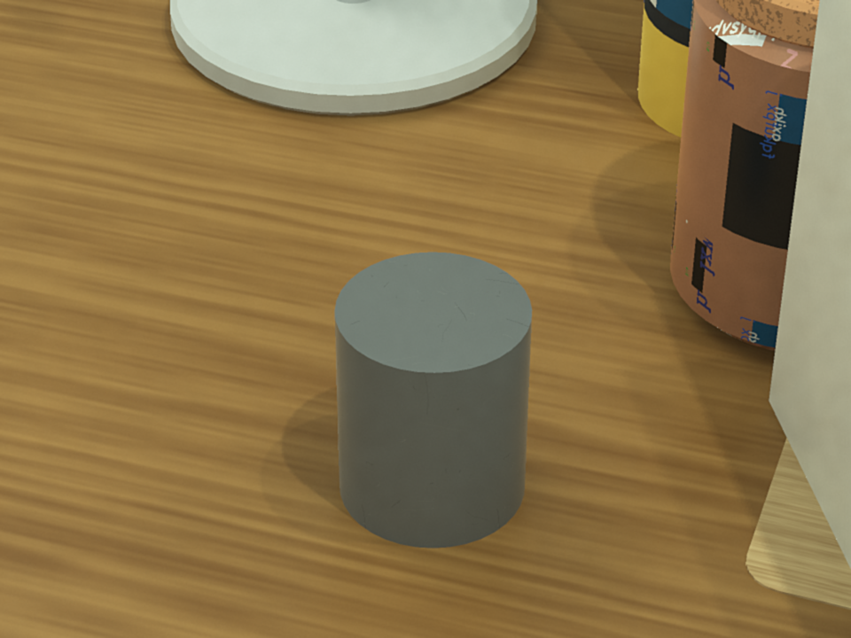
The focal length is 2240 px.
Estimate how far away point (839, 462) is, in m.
0.671
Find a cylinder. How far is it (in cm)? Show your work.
Position in the image: (433, 398)
Opposite edges: (433, 252), (433, 548)
Apparent size = 548 - 252 = 296 px
Actual size ≈ 9.0 cm
Depth = focal length × actual size / apparent size = 2240 × 9.0 / 296 = 68.1 cm
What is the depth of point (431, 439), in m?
0.653
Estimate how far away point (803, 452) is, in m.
0.704
